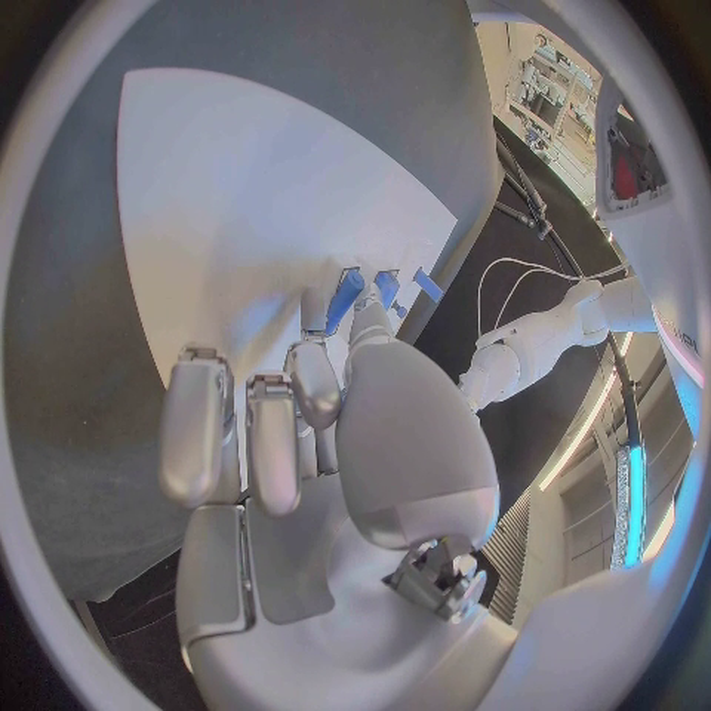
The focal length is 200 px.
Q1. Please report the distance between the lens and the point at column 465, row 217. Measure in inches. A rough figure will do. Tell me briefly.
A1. I'd say 13 inches.

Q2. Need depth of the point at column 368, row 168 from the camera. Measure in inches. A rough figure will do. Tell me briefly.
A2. Maybe 4 inches.

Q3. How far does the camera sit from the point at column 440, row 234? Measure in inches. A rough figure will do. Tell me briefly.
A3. About 10 inches from the camera.

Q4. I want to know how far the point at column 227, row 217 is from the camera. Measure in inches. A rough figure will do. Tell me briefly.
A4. Depth: 3 inches.

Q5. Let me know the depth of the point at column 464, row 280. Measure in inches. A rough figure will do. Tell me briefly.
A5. The camera is 26 inches from the point at column 464, row 280.

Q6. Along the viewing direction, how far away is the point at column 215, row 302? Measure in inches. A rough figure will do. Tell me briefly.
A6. About 3 inches from the camera.

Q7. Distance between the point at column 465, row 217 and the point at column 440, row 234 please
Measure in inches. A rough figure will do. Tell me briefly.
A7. Around 5 inches, point to point.

